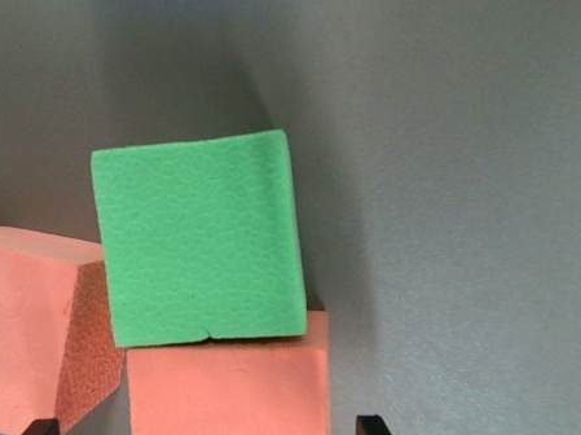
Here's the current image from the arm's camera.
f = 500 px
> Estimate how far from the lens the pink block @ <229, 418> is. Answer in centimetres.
14.6 cm
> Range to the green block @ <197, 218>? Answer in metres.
0.141 m
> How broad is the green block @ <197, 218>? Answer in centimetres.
5.5 cm
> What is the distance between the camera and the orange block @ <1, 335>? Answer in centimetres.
15.1 cm
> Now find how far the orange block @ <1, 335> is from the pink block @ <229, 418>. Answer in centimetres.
7.3 cm
